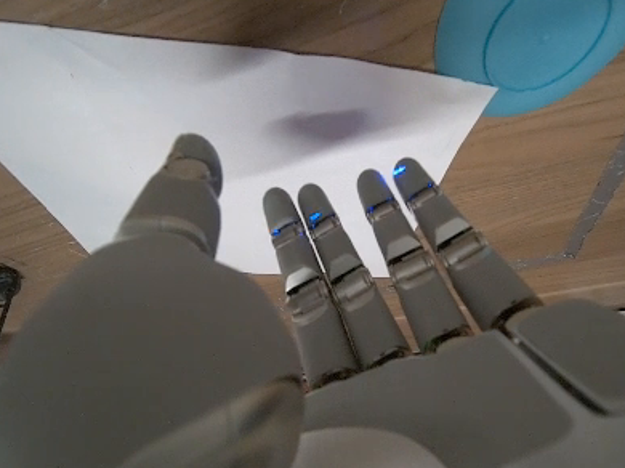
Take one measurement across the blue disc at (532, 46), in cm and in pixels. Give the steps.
True size ≈ 9.6 cm
Edges: (435, 46), (622, 46)
Apparent size = 622 - 435 = 187 px
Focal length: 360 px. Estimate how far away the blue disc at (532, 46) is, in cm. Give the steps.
Distance = focal length * true size / apparent size = 360 * 9.6 / 187 = 18.5 cm
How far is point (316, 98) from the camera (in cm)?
19.5
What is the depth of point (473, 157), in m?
0.24
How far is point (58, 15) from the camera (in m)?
0.15
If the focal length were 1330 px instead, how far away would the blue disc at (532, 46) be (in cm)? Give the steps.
Distance = focal length * true size / apparent size = 1330 * 9.6 / 187 = 68.3 cm
